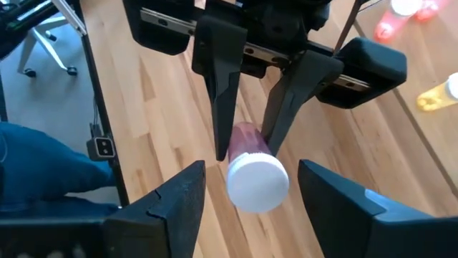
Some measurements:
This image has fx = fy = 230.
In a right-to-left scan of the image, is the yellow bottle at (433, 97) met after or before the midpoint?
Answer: Before.
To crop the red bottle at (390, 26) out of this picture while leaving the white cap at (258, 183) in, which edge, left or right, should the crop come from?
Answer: Right.
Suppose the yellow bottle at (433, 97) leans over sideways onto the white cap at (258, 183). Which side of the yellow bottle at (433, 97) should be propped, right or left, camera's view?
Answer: Left.
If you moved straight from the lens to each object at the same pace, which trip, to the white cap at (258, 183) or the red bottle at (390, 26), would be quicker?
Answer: The white cap.
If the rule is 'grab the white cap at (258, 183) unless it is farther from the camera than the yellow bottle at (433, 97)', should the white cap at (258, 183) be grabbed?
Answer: Yes.
